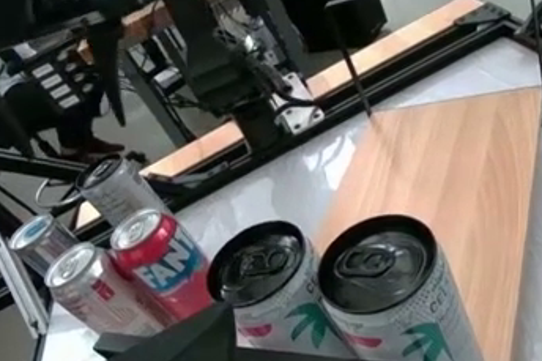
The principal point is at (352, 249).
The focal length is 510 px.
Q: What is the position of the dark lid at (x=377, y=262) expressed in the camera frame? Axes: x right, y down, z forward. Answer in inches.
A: (0.5, 0.3, 8.6)
